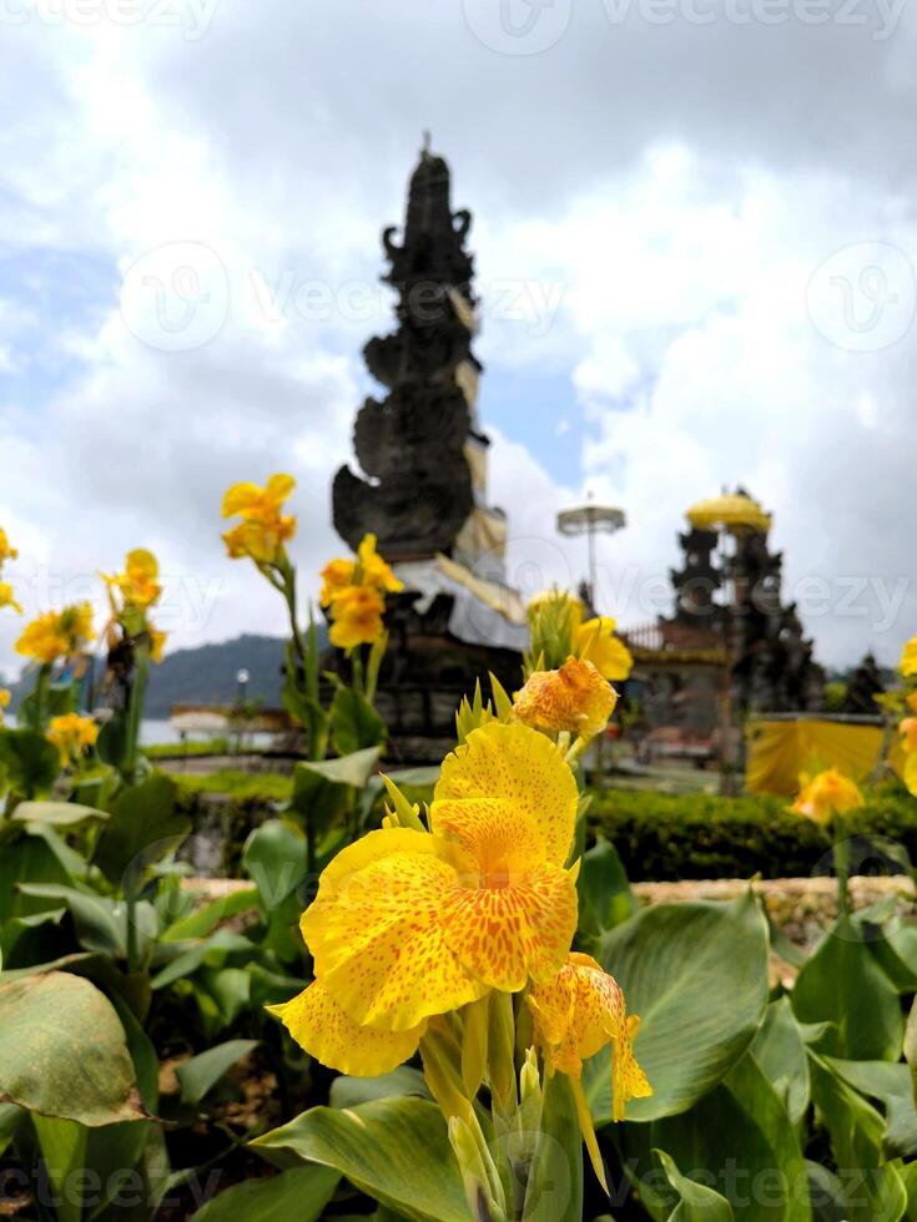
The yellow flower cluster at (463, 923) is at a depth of 313 millimeters.
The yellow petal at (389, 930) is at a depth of 313 millimeters.
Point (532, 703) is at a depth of 429 millimeters.
